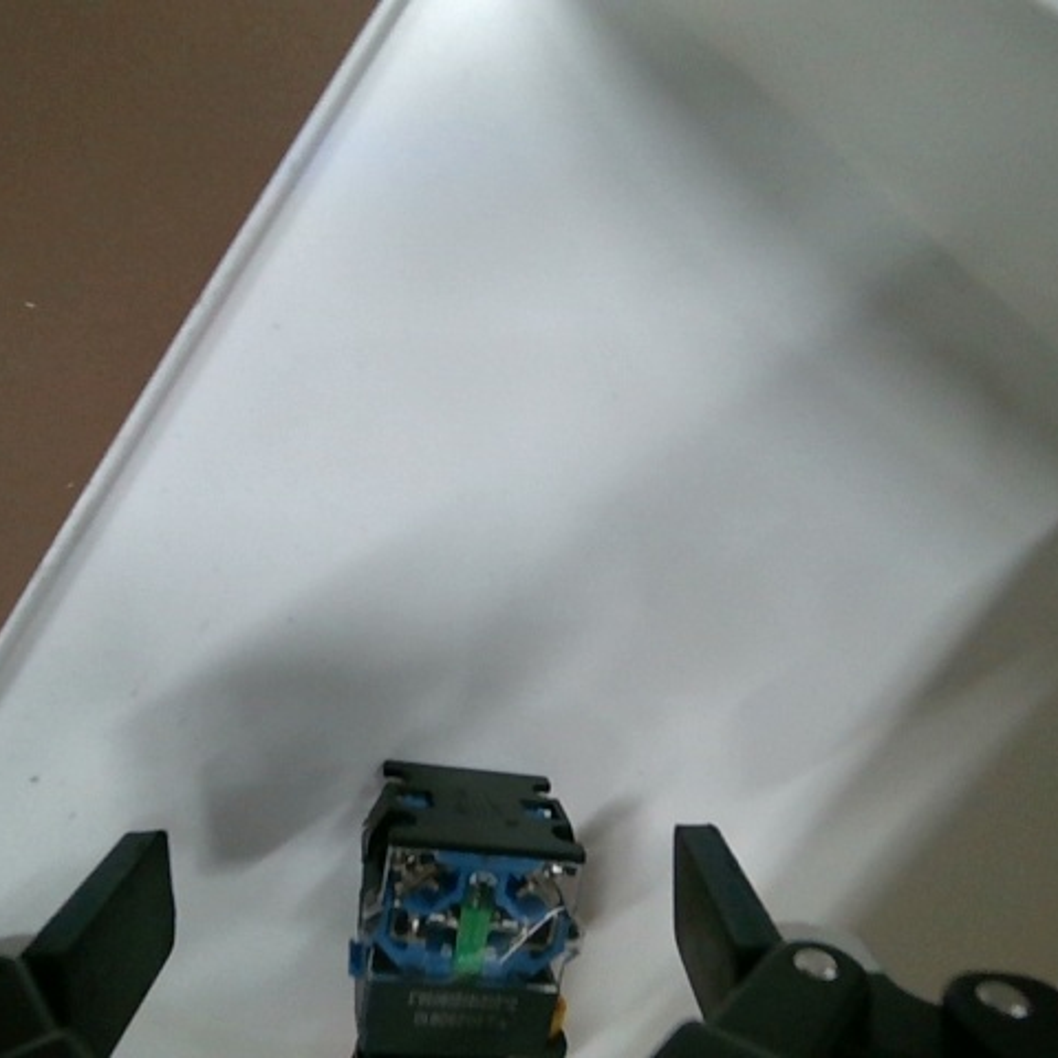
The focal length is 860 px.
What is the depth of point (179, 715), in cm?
16.0
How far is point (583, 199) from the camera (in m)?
0.145
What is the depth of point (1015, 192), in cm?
12.6
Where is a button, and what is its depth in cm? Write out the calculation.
Position in the image: (426, 937)
Edge pixels: (360, 906), (581, 930)
Size in pixels = √((581 − 360)² + (930 − 906)²) = 222 px
Real size ≈ 3.8 cm
Depth = focal length × real size / size in pixels = 860 × 3.8 / 222 = 14.7 cm
